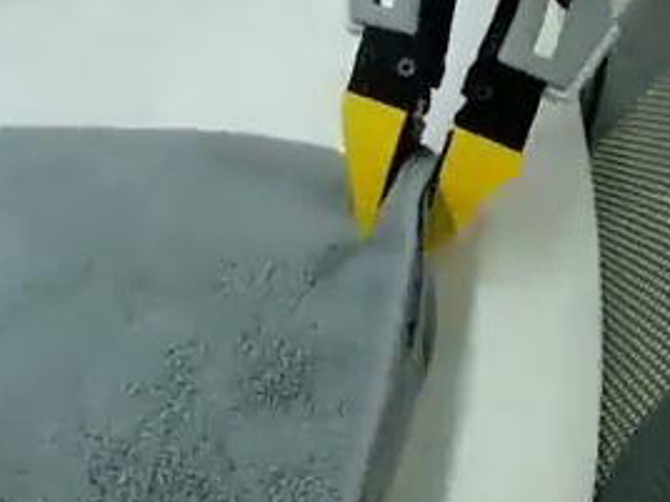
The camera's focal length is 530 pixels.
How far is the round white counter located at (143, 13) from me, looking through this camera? around 34.3cm
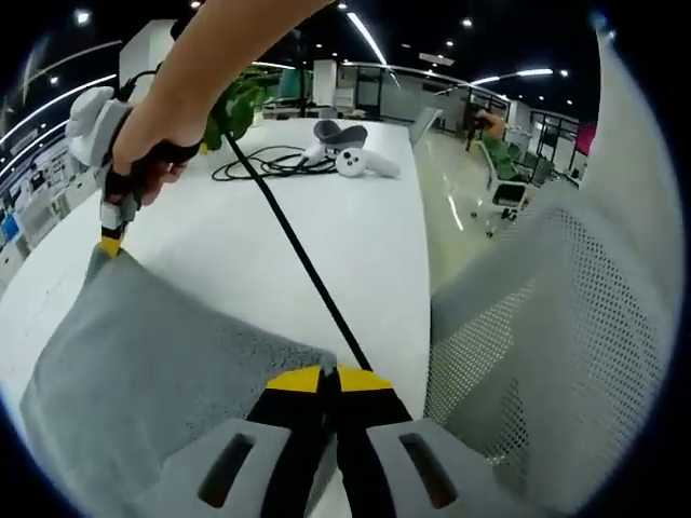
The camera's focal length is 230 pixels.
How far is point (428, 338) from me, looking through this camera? around 18.3cm
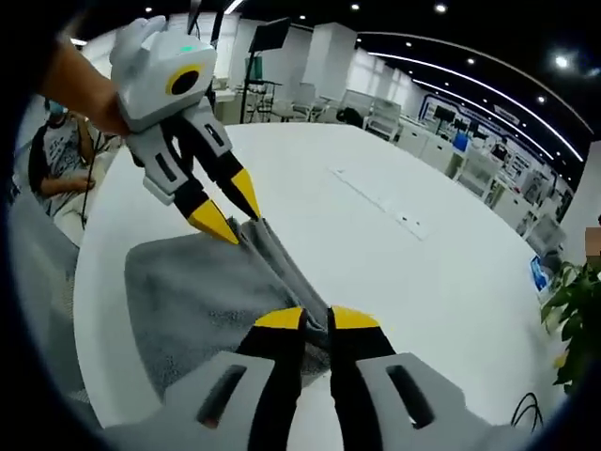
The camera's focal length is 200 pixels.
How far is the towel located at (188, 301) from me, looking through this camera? around 14.6cm
